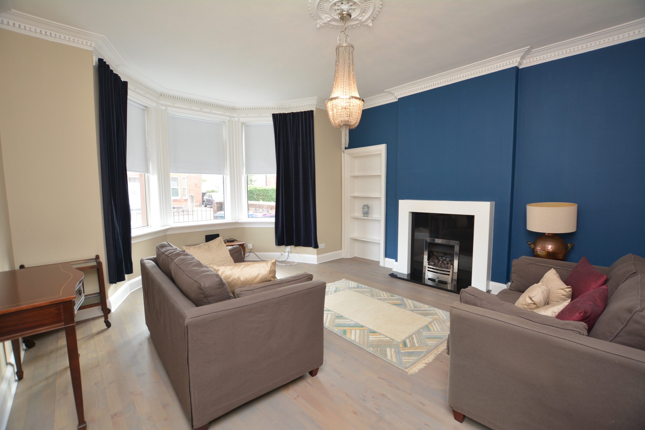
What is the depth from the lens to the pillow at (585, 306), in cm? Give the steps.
Edge pixels: (556, 317), (606, 286)
Physical size parallel to the image plane: about 33.9 cm
Apparent size = sqrt((606 - 556)^2 + (317 - 286)^2) = 59 px
Focal length: about 270 px
Distance from the camera = focal length * physical size / apparent size = 270 * 33.9 / 59 = 155.1 cm
